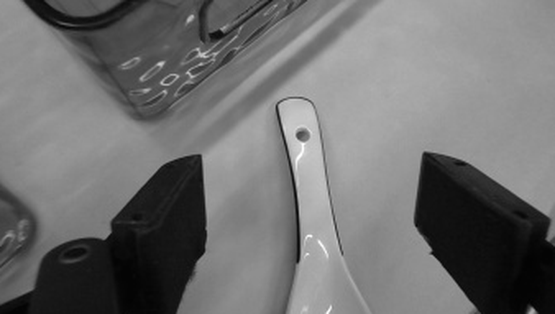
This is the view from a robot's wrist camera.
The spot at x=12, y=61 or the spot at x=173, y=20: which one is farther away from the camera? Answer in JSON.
{"estimate": "spot at x=12, y=61"}
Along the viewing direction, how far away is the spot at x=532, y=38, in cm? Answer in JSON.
{"estimate_cm": 19.3}
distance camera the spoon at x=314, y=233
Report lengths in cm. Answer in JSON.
{"estimate_cm": 15.1}
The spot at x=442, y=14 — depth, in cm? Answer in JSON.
{"estimate_cm": 18.6}
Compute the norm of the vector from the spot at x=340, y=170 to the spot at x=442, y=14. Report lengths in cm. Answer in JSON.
{"estimate_cm": 10.4}
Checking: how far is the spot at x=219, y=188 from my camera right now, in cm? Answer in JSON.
{"estimate_cm": 15.0}
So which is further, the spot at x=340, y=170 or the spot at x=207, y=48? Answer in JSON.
{"estimate": "spot at x=340, y=170"}
